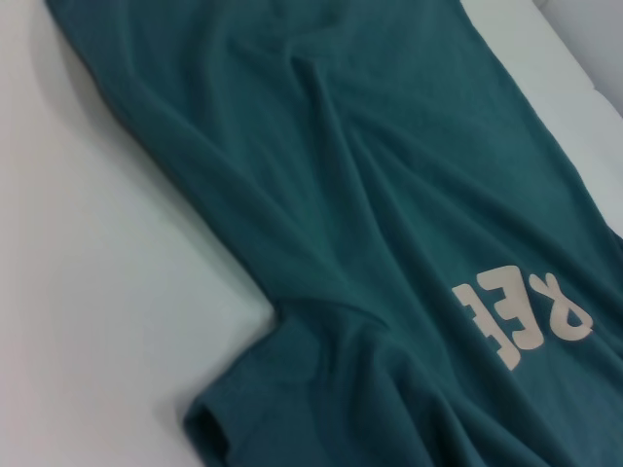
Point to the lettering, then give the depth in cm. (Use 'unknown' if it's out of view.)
x=520, y=316, 37 centimeters
